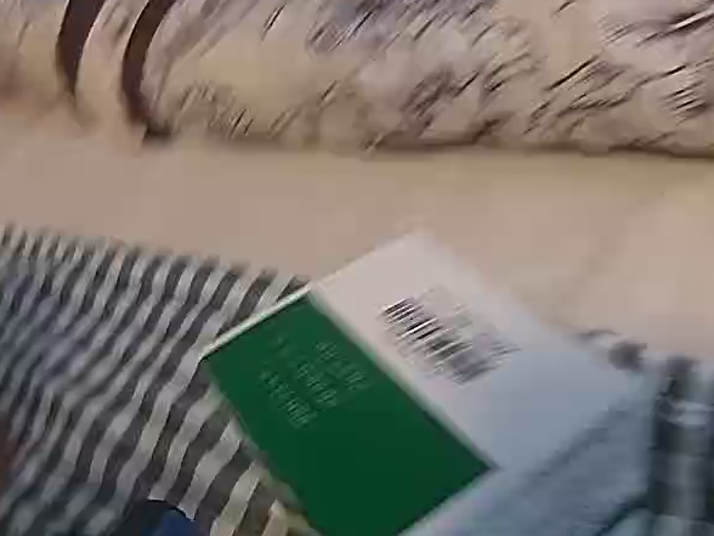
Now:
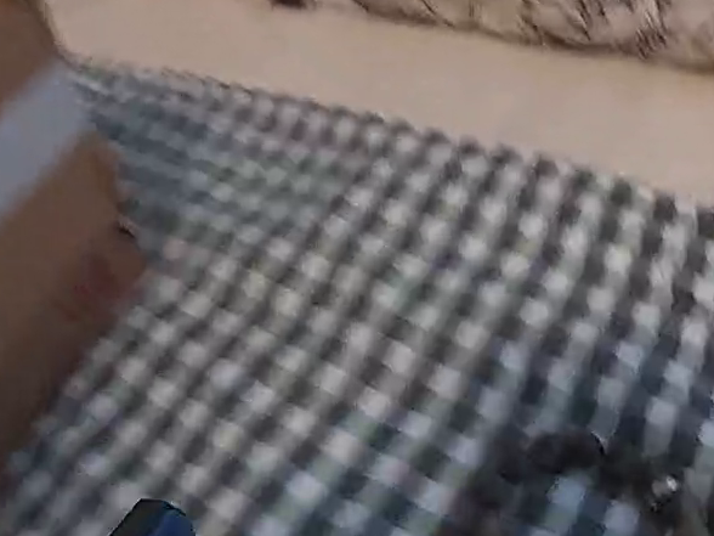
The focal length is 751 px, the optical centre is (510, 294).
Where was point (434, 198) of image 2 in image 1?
hidden
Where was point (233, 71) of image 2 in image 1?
[100, 223]
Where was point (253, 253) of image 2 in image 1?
[97, 428]
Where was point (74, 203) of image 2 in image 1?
out of view
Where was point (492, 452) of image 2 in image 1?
out of view
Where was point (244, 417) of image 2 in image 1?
out of view
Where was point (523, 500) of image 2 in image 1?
out of view
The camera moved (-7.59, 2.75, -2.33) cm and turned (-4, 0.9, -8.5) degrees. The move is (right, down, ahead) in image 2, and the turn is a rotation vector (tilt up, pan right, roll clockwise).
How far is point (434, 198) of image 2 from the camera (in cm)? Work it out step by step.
In image 1: hidden, so can't triangulate
Estimated depth: about 31.9 cm
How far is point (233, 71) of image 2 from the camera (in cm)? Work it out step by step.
In image 1: (100, 223)
Lens distortion: too large to triangulate
Estimated depth: about 42.1 cm
